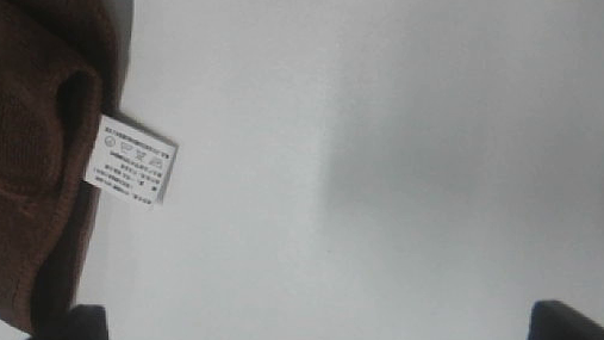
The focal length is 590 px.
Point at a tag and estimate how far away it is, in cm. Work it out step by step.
Location: (129, 165)
Edges: (93, 150), (167, 175)
Size in the image = √((167 - 93)² + (175 - 150)²) = 78 px
True size ≈ 2.9 cm
Distance from the camera = focal length · true size / size in the image = 590 · 2.9 / 78 = 21.9 cm
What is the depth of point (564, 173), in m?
0.17
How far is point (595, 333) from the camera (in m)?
0.10
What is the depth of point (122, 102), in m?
0.21
